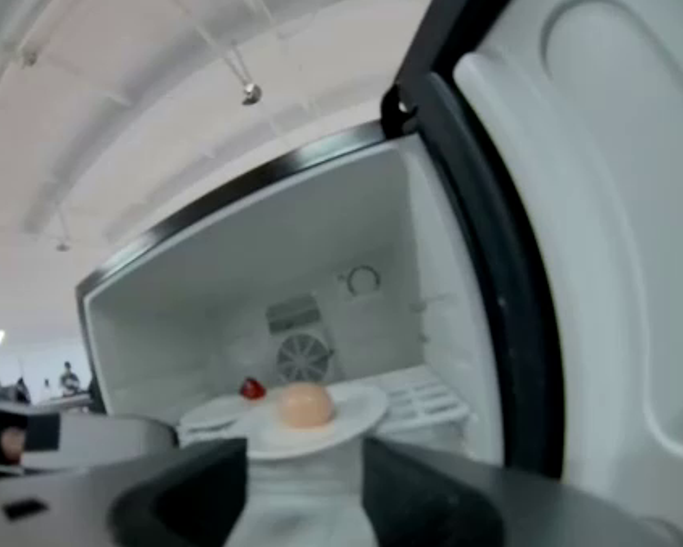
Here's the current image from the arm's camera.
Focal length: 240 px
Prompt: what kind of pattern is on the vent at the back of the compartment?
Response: round, with spoke-like slats

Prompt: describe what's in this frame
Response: A wrist camera view of a gripper in front of an open fridge or freezer compartment, with white plates holding a rounded peach-colored object and a small red item.

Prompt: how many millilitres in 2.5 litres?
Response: 2500 ml

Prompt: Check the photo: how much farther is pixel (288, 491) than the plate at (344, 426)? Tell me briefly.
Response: Relative to the camera, pixel (288, 491) is deeper than the plate at (344, 426) by 14.6 cm.

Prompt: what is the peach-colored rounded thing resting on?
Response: It's sitting on a white plate.

